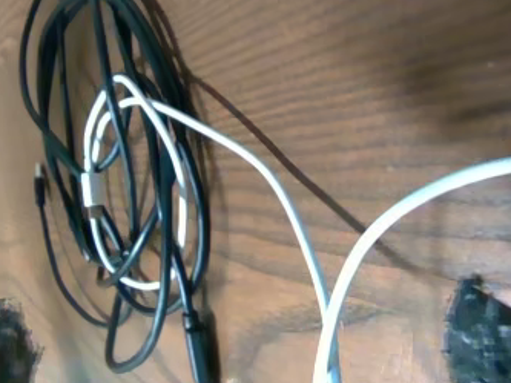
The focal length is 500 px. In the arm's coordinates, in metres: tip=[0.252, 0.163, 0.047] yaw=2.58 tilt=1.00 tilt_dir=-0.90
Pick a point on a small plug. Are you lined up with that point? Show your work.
Small plug: pixel (195, 333)
Going straight down, the gripper lands at: (418, 277)
Error right in the image: about -0.101 m
Error up in the image: about -0.056 m
Image right, in the arm's axes = (cos(yaw), sin(yaw)) = (cos(2.58), sin(2.58)) = (-0.846, 0.533)
Image up, in the arm's axes = (-sin(yaw), cos(yaw)) = (-0.533, -0.846)
Move = error right * image right + error up * image up = -0.101 * (-0.846, 0.533) + (-0.056) * (-0.533, -0.846) = (0.115, -0.006) m
Target = tip + move = (0.252, 0.163) + (0.115, -0.006) = (0.367, 0.157) m
Length of the move = sqrt(0.115^2 + (-0.006)^2) = 0.115 m
Lined up (within 0.02 m)? 0.115 >= 0.02, so no
